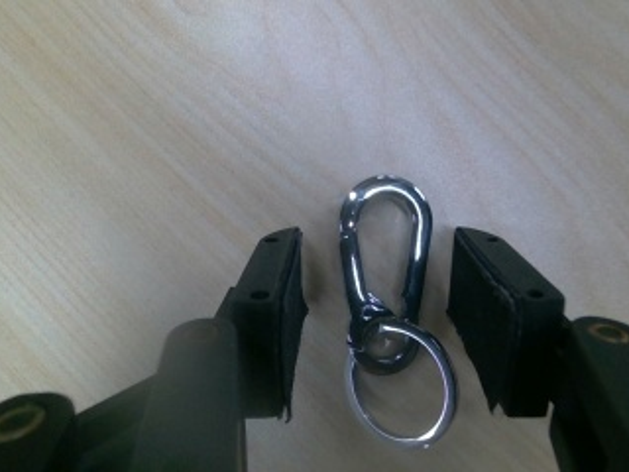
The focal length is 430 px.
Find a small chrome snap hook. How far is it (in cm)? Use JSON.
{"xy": [376, 325], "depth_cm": 9.6}
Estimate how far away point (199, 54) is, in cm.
11.2
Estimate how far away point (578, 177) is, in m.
0.109
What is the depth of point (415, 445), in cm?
11.4
